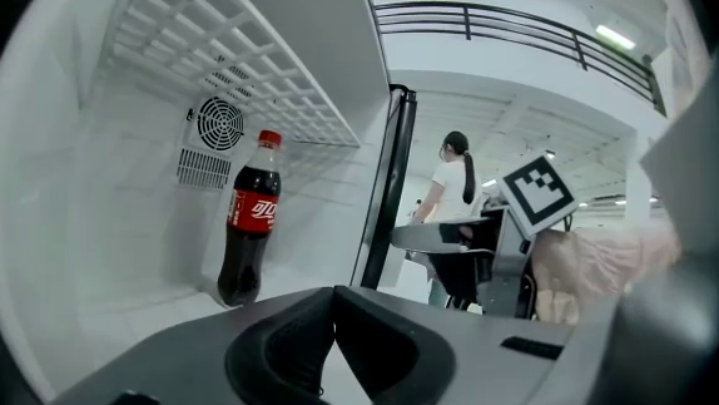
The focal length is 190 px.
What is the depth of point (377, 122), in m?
0.349
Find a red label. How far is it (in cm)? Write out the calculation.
Position in the image: (253, 211)
Edges: (229, 208), (275, 215)
Apparent size = √((275 - 229)² + (215 - 208)²) = 47 px
Physical size ≈ 5.8 cm
Distance = focal length · physical size / apparent size = 190 · 5.8 / 47 = 23.4 cm
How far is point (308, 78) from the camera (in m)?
0.164
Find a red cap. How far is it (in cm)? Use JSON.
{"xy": [267, 137], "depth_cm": 23.2}
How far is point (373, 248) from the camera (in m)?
0.355
